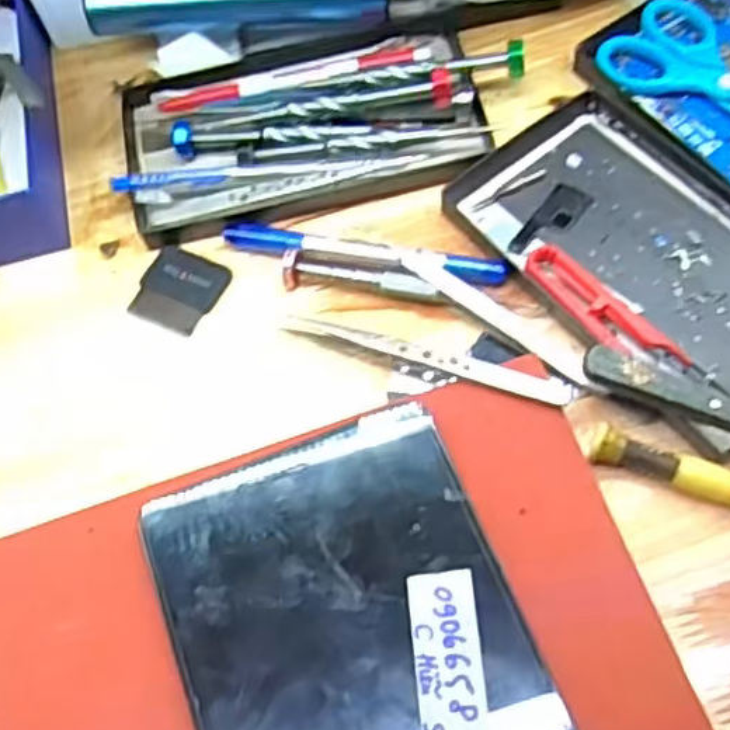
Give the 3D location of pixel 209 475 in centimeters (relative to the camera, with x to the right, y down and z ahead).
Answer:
(-6.4, 4.6, 35.6)

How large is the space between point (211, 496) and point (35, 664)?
91 mm

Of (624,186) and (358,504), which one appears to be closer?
(358,504)

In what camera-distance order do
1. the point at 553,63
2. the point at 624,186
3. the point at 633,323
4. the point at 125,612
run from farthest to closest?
the point at 553,63
the point at 624,186
the point at 633,323
the point at 125,612

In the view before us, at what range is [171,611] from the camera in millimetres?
318

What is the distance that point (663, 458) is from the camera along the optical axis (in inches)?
13.07

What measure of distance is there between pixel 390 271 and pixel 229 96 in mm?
142

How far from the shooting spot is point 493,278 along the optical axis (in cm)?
38.4

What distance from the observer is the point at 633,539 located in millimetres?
327

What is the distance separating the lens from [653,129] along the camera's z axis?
412 millimetres

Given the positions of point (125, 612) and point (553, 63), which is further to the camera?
point (553, 63)

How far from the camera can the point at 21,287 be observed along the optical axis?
419mm

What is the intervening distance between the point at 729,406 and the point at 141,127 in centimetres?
31.7

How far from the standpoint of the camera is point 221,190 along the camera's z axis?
0.422m

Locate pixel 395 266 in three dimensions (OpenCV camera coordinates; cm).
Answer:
(1.4, -4.4, 38.8)

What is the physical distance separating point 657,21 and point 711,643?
305 mm

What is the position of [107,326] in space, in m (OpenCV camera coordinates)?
(-0.119, -0.017, 0.403)

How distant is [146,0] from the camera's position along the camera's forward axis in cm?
44.3

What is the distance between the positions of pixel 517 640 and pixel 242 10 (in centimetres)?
34.5

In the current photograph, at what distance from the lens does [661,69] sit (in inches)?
16.70

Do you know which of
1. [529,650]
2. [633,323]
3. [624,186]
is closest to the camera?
[529,650]

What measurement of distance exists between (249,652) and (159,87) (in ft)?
0.984
